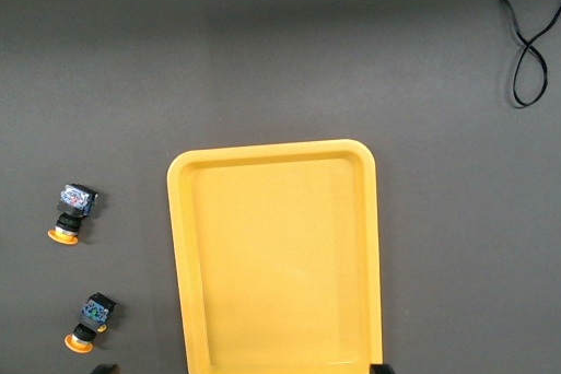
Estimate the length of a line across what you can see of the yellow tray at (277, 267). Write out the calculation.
Physical size ≈ 26.5 cm
Edge pixels: (177, 273), (379, 262)
Size in pixels = √((379 − 177)² + (273 − 262)²) = 202 px
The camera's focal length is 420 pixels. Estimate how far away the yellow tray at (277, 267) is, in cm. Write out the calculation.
Distance = focal length × physical size ÷ size in pixels = 420 × 26.5 ÷ 202 = 55.1 cm
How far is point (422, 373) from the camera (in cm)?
59.4
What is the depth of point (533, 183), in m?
0.546
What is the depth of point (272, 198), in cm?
56.6
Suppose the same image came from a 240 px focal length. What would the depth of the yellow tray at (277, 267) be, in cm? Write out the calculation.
Distance = focal length × physical size ÷ size in pixels = 240 × 26.5 ÷ 202 = 31.5 cm
